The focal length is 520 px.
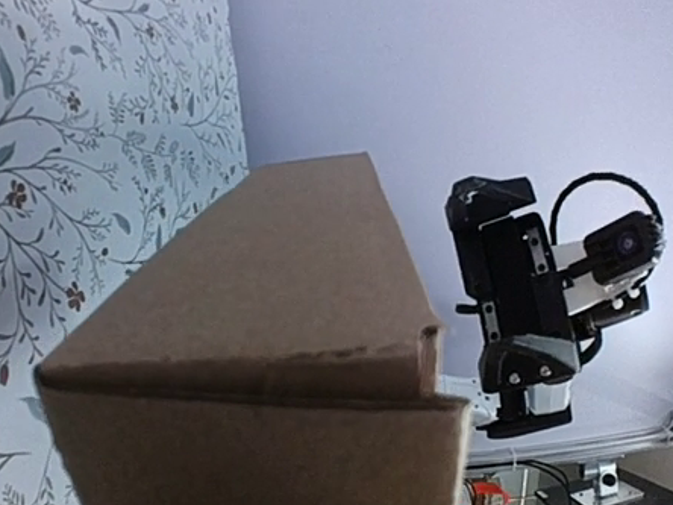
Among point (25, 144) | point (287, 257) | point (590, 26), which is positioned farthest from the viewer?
point (590, 26)

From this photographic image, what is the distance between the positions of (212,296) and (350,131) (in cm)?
71.8

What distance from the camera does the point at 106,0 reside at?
0.332 metres

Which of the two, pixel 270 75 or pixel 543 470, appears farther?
pixel 543 470

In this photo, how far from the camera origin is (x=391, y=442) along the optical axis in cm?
5.3

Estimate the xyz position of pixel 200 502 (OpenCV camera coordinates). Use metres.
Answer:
(-0.016, 0.031, 0.057)

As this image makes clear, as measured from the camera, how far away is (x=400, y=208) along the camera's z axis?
77.2cm

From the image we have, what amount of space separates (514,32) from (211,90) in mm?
473

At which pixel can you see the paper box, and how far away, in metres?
[253,422], 0.053 metres

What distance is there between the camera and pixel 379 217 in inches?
4.19

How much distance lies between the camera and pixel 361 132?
2.501ft

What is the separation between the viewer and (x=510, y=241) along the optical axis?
0.353 meters

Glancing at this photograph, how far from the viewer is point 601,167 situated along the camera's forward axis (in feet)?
2.433

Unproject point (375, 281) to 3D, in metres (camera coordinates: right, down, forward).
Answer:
(0.005, 0.004, 0.072)

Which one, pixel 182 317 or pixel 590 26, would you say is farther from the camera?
pixel 590 26

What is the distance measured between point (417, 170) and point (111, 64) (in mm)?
511

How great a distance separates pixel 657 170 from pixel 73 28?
82.7 cm

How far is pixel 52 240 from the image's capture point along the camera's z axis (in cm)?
25.6
